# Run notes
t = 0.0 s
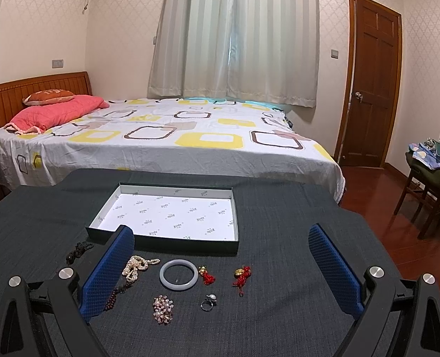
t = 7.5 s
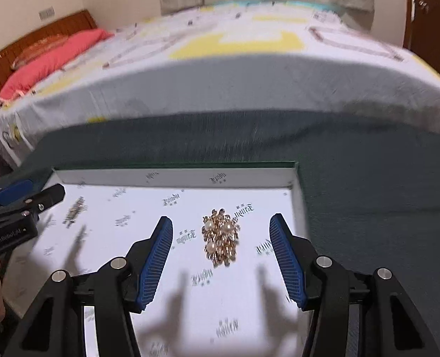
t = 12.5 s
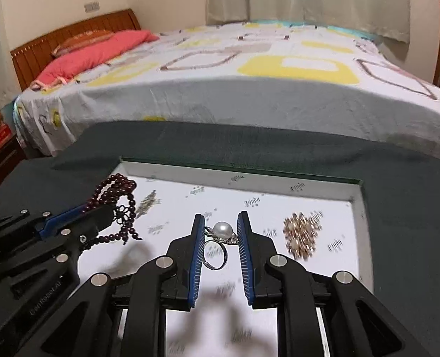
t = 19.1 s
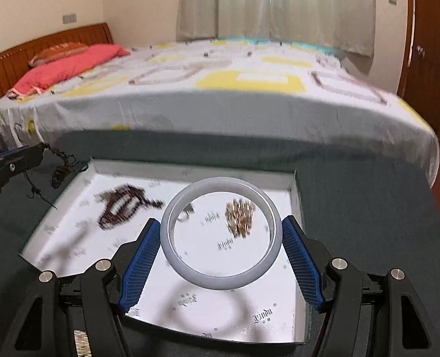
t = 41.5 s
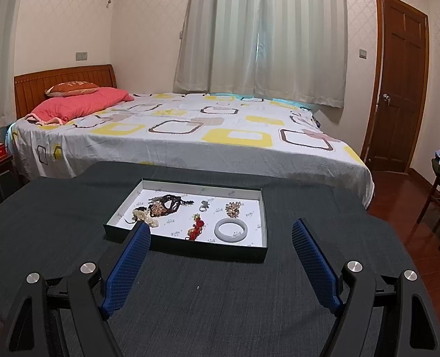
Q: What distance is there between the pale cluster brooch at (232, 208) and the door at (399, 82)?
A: 235.7 centimeters
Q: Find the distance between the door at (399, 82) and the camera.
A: 151.2 centimeters
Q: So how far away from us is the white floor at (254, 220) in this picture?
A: 48.3 centimeters
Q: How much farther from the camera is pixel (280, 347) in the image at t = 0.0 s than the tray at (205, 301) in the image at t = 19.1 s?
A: 5.1 centimeters
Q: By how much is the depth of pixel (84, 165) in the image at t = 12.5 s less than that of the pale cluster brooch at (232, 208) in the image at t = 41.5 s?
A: 13.0 centimeters
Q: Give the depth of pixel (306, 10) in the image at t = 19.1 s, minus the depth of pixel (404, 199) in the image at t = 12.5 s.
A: 93.2 centimeters
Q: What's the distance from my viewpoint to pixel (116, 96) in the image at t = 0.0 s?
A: 207.2 centimeters
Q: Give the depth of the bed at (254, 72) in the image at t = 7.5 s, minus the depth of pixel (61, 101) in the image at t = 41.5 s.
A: -82.7 centimeters
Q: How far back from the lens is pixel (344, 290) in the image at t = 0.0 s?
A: 6.8 centimeters
